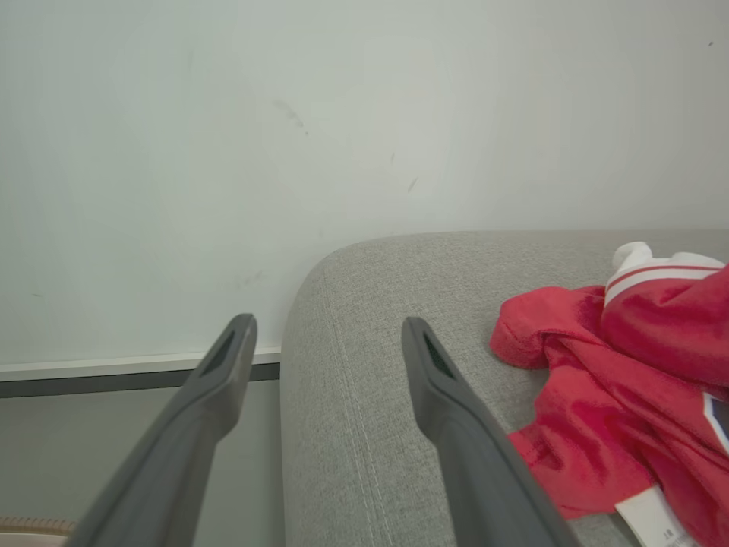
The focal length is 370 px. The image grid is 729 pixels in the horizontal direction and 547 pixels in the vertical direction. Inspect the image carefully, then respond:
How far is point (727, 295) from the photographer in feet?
0.505

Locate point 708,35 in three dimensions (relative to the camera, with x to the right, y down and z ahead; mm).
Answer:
(422, -293, 478)

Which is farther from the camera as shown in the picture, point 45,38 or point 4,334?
point 4,334

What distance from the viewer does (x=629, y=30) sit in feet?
1.513

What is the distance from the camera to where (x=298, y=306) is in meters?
0.368

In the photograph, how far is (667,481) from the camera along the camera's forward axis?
15.0cm

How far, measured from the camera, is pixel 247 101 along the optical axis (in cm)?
41.6

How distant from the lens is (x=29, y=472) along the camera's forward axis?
43.3 cm

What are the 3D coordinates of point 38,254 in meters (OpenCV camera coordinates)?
(-0.424, -0.027, 0.438)

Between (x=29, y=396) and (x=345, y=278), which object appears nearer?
(x=345, y=278)

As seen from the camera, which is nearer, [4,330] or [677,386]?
[677,386]

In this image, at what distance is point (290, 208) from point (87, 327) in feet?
1.170

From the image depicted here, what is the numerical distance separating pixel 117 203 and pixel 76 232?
7.1cm

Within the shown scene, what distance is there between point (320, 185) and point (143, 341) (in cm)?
36.9

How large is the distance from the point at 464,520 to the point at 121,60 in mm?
483

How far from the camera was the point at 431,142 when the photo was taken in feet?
1.606

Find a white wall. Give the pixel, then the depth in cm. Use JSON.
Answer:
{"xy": [152, 152], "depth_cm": 41.6}

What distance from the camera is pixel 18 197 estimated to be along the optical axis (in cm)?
40.1
